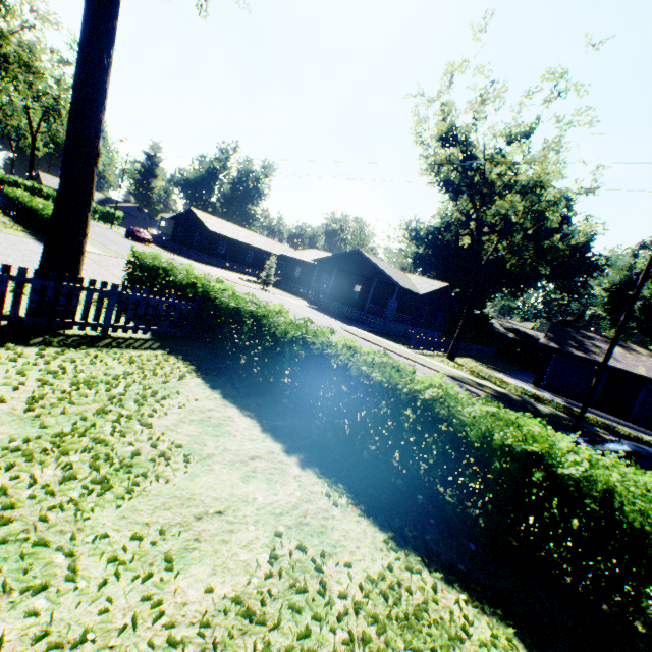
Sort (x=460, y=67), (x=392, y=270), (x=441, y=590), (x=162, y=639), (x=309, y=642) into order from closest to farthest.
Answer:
(x=162, y=639) → (x=309, y=642) → (x=441, y=590) → (x=460, y=67) → (x=392, y=270)

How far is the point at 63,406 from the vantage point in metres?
4.70

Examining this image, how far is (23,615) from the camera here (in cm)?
230

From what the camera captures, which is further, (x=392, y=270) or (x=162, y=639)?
(x=392, y=270)

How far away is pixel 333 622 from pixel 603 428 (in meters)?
20.1

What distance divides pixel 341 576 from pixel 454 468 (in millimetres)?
2317

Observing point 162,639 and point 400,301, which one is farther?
point 400,301

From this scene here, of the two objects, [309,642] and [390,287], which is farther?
[390,287]

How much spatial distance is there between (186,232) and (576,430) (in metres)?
49.9

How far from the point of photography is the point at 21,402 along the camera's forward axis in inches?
177

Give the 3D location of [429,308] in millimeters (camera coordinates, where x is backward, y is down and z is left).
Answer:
(-36281, -1984, -11508)

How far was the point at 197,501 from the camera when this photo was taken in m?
3.79

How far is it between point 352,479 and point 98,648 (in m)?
3.57

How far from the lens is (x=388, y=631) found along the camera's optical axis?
3025 mm

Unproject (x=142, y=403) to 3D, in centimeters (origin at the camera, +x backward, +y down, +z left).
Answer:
(-535, 128, 302)

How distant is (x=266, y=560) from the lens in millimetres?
3330

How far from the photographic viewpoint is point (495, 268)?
4966 centimetres

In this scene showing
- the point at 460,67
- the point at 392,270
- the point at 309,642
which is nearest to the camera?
the point at 309,642

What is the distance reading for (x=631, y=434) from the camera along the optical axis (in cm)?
1778

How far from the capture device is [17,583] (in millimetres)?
2471

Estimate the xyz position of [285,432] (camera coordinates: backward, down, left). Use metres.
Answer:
(-6.05, 1.97, 0.75)

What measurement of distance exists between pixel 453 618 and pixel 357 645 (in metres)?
1.16

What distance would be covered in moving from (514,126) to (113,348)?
24.5 metres
